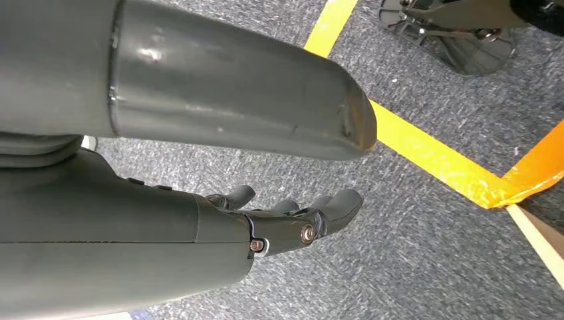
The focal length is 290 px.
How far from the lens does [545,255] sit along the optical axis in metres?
0.244

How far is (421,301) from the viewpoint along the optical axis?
0.427m

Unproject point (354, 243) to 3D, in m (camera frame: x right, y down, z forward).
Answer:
(0.121, 0.130, 0.468)

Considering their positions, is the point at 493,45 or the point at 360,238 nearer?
the point at 493,45

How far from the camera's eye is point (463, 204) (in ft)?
1.263

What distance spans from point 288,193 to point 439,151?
0.250 metres

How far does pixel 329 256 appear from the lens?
1.618ft

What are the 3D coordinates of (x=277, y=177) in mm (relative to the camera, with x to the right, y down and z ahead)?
(-6, 25, 525)

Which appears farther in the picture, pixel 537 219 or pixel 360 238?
pixel 360 238

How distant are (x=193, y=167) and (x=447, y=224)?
48.8 centimetres

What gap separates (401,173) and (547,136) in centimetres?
16.7

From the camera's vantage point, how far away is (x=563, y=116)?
32.4cm

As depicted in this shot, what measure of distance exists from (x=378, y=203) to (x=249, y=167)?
244 millimetres

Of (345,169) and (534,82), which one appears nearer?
(534,82)

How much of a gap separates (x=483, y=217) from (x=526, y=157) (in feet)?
0.291

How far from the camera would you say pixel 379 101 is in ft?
1.388

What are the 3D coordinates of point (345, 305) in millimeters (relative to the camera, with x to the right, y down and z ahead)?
(111, 242, 490)

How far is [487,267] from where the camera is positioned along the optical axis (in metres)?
0.381

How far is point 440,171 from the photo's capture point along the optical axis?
0.394m

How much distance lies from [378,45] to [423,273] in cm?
34.1

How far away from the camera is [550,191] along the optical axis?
33.6 cm
